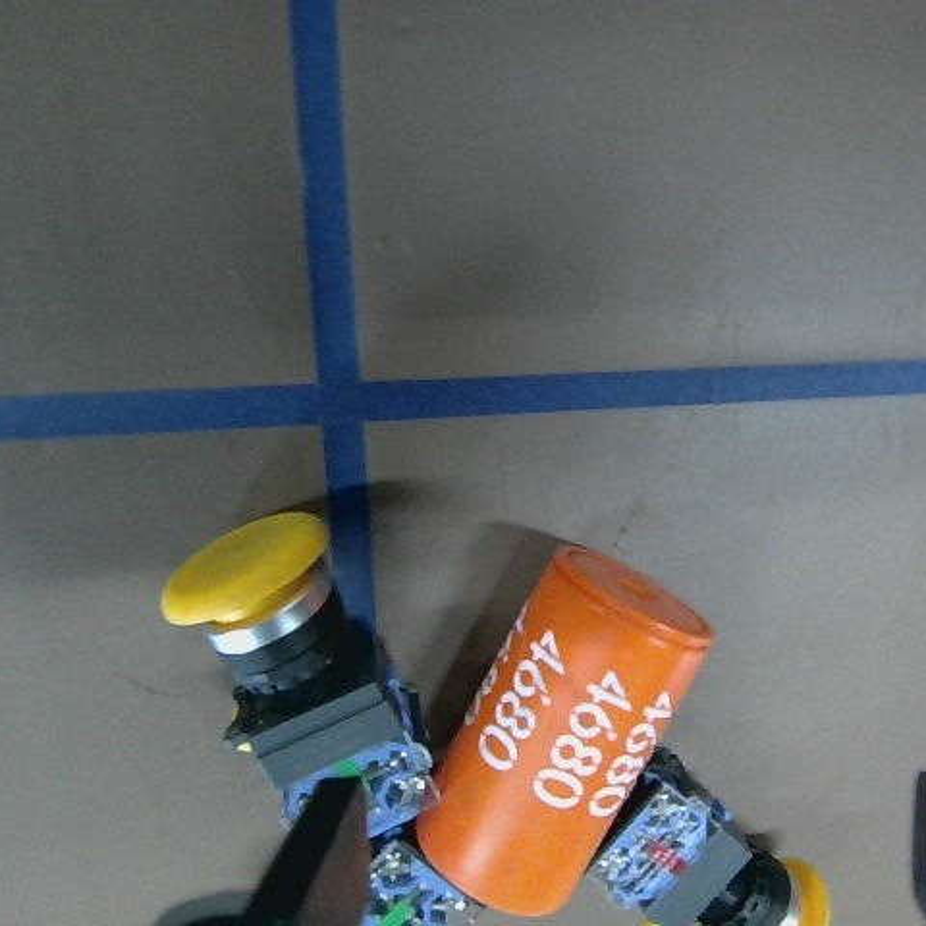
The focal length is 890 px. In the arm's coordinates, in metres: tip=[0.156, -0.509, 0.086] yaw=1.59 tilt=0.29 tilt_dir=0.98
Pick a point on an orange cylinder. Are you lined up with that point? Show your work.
Orange cylinder: pixel (571, 762)
Where the gripper would land: (584, 671)
Error right in the picture ≈ -0.003 m
Error up in the picture ≈ -0.022 m
Picture right, in the arm's axes = (cos(yaw), sin(yaw)) = (cos(1.59), sin(1.59)) = (-0.019, 1.000)
Picture up, in the arm's axes = (-sin(yaw), cos(yaw)) = (-1.000, -0.019)
Move = error right × picture right + error up × picture up = -0.003 × (-0.019, 1.000) + (-0.022) × (-1.000, -0.019) = (0.022, -0.003) m
Goal = tip + move = (0.156, -0.509) + (0.022, -0.003) = (0.178, -0.512) m
Distance to move = √(0.022² + (-0.003)²) = 0.022 m
Lined up (within 0.02 m)? 0.022 ≥ 0.02, so no
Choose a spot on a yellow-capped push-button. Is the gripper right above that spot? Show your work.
Yellow-capped push-button: pixel (691, 859)
Where the gripper would land: (584, 671)
Error right in the picture ≈ 0.033 m
Error up in the picture ≈ -0.068 m
Picture right, in the arm's axes = (cos(yaw), sin(yaw)) = (cos(1.59), sin(1.59)) = (-0.019, 1.000)
Picture up, in the arm's axes = (-sin(yaw), cos(yaw)) = (-1.000, -0.019)
Move = error right × picture right + error up × picture up = 0.033 × (-0.019, 1.000) + (-0.068) × (-1.000, -0.019) = (0.067, 0.034) m
Goal = tip + move = (0.156, -0.509) + (0.067, 0.034) = (0.223, -0.475) m
Distance to move = √(0.067² + 0.034²) = 0.075 m
Lined up (within 0.02 m)? 0.075 ≥ 0.02, so no
